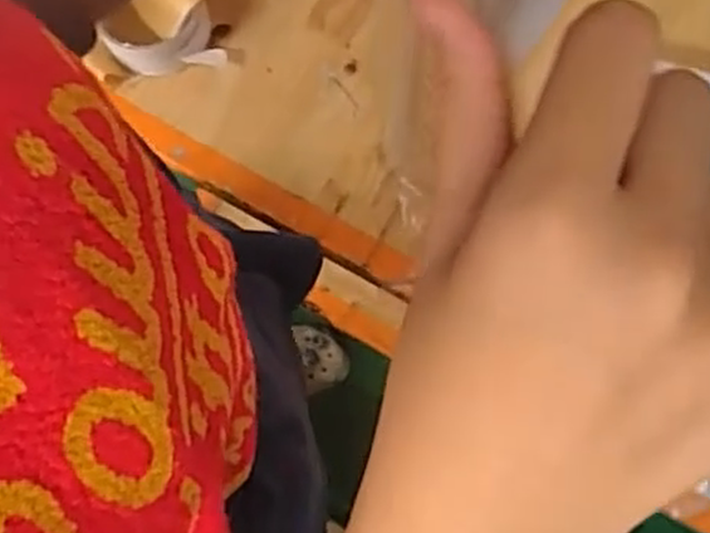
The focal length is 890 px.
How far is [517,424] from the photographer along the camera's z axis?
179mm

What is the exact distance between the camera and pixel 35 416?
223 millimetres

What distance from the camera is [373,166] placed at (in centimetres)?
69.4

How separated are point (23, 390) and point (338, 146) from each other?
498mm

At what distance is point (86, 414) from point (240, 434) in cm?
13.1

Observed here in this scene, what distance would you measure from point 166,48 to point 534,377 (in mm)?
568

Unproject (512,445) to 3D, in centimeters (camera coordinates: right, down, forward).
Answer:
(3.2, 3.6, 18.2)

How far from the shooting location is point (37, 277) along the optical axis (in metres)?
0.23

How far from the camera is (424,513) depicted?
0.19m

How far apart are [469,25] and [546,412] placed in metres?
0.08

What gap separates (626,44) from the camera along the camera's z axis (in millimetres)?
169

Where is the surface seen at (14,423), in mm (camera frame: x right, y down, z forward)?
(-80, 36, 219)

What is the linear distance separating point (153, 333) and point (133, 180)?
4.6 centimetres

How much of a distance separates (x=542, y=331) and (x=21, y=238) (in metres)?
0.13

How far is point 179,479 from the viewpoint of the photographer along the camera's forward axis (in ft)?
0.85

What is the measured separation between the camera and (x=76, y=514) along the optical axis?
0.748ft

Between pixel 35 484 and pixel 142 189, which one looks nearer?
pixel 35 484

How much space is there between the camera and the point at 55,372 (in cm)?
22.7

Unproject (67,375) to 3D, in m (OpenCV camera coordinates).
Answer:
(-0.071, 0.027, 0.230)
